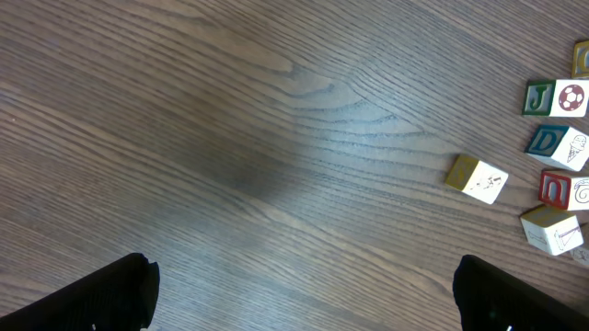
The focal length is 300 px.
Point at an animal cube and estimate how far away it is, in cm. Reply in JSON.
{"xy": [475, 177], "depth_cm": 25.0}
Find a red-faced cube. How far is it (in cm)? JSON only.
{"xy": [563, 184], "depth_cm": 26.4}
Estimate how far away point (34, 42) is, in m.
0.24
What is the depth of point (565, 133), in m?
0.25
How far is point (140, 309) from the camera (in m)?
0.09
